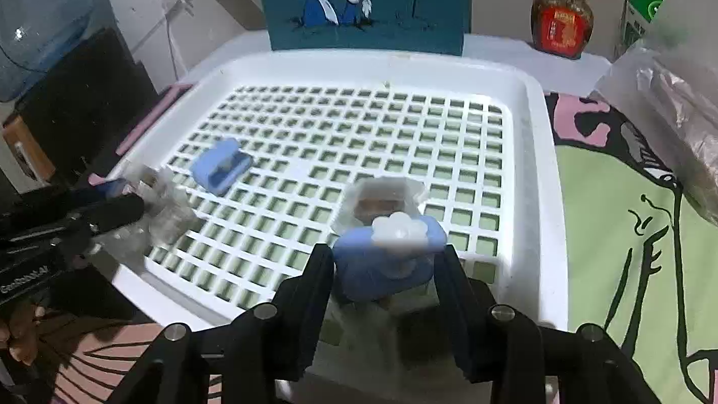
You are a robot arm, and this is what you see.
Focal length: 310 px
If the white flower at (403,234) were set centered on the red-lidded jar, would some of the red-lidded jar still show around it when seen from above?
Yes
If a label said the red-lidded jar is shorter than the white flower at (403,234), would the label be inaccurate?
Yes
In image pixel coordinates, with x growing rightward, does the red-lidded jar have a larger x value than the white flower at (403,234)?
Yes
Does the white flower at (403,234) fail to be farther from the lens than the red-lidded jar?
Yes
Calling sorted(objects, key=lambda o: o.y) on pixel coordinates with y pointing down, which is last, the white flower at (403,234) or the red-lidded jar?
The white flower
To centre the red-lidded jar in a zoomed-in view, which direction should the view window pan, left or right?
Right
